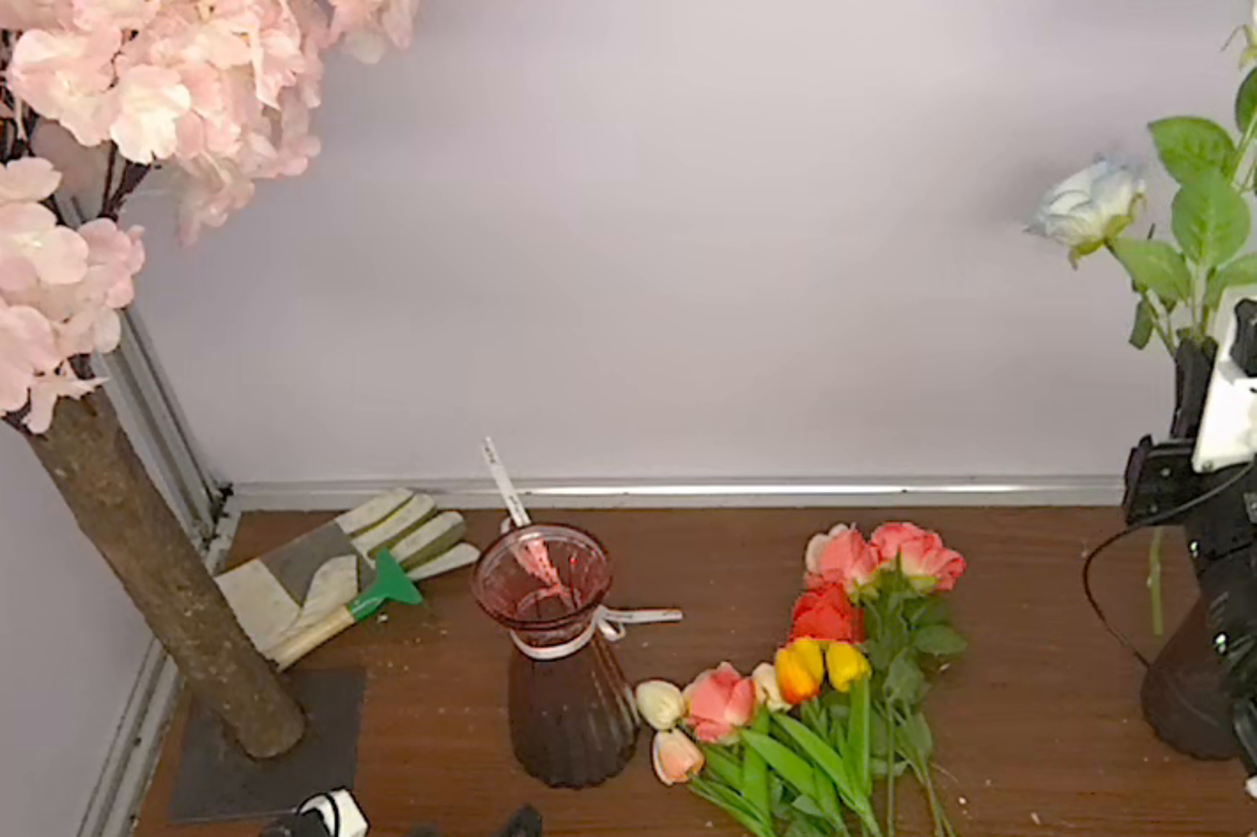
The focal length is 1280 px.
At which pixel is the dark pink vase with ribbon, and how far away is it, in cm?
(574, 717), 96.5 cm
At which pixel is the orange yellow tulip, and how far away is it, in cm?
(809, 669), 105.1 cm
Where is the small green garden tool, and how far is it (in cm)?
(390, 583), 112.8 cm
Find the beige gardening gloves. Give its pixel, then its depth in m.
(271, 595), 1.168 m
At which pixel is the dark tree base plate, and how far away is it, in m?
(215, 783), 1.044 m
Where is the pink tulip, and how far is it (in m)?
(721, 699), 1.030 m
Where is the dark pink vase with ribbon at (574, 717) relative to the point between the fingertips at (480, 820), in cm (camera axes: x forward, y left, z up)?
15.5, -3.9, 5.1
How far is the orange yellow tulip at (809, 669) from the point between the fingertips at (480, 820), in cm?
33.8
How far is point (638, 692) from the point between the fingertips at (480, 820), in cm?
26.3
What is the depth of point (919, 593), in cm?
112.4
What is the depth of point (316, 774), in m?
1.06
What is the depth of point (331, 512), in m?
1.22
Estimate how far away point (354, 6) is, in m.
0.55
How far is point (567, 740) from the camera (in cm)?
97.9
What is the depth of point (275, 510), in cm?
124.4
